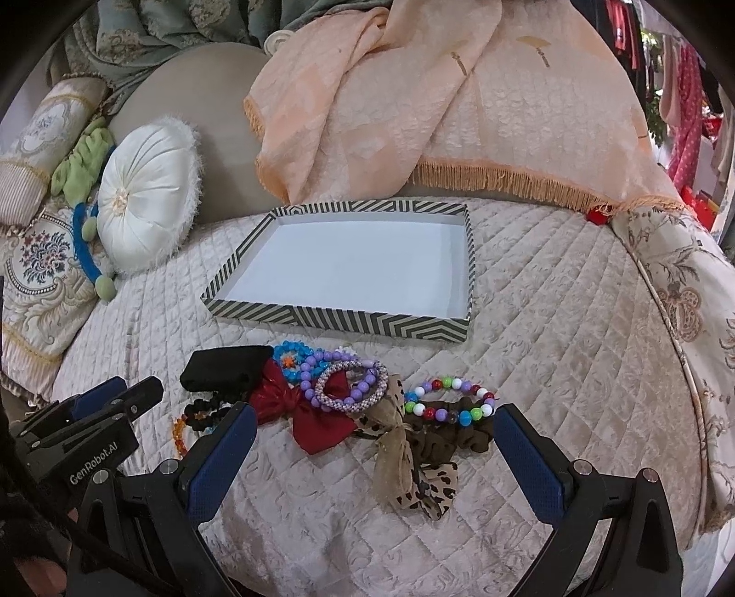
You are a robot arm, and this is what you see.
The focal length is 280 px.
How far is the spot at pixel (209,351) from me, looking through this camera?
I'd estimate 271 millimeters.
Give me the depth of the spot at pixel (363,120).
Roughly 393 millimeters from the viewpoint.
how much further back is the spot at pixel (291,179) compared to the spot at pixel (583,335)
Estimated 240 millimeters.
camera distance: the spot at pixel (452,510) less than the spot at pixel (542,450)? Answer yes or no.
No
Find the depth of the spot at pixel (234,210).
The camera is 600 millimeters from the spot at pixel (234,210).
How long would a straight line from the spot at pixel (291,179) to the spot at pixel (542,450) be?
Just about 567 millimeters.
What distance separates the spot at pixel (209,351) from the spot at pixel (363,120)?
Roughly 430 millimeters in a straight line.
